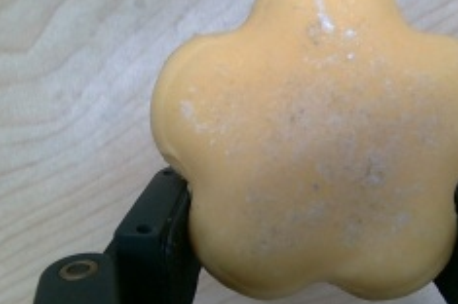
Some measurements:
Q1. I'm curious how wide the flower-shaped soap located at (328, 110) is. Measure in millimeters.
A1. It measures about 62 millimeters.

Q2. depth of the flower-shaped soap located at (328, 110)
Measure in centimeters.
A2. Approximately 7.3 centimeters.

